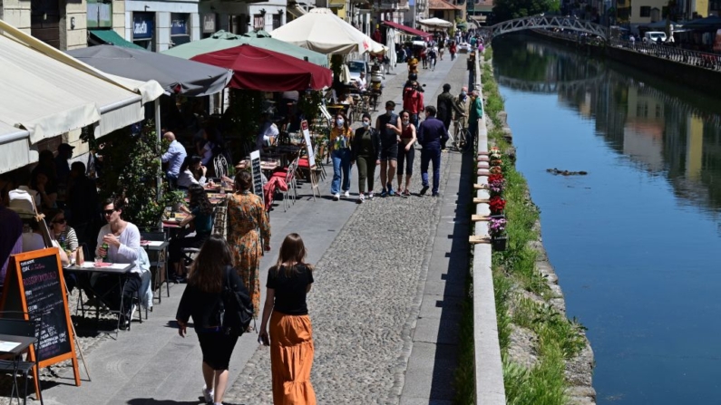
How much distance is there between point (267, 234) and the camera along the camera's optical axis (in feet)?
32.0

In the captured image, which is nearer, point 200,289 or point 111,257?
point 200,289

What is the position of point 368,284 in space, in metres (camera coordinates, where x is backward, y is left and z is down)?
(-12.14, -0.09, 0.89)

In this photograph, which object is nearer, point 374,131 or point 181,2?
point 374,131

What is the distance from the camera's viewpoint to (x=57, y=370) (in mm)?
8531

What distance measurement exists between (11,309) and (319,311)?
12.0ft

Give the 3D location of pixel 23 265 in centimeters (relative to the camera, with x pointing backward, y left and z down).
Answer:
(-787, 239, 44)

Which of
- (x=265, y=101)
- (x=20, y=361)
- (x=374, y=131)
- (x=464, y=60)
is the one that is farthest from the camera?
(x=464, y=60)

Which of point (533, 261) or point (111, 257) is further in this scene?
point (533, 261)

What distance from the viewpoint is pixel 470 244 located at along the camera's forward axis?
1397 cm

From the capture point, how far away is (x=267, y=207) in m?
15.5

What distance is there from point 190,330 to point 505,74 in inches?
2740

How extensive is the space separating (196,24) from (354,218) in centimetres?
1270

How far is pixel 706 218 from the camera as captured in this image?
23594 mm

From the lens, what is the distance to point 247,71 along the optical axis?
1593 cm

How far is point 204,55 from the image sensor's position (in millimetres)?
16578

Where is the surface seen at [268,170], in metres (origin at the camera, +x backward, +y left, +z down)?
(-16.97, 1.40, -0.48)

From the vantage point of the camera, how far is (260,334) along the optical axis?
307 inches

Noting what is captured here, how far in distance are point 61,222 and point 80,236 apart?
60.9 inches

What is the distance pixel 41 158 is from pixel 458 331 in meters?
6.01

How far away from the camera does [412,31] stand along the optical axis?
197ft

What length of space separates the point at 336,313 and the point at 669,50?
6367 centimetres

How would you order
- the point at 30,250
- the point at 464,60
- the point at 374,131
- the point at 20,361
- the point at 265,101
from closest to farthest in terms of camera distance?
1. the point at 20,361
2. the point at 30,250
3. the point at 374,131
4. the point at 265,101
5. the point at 464,60
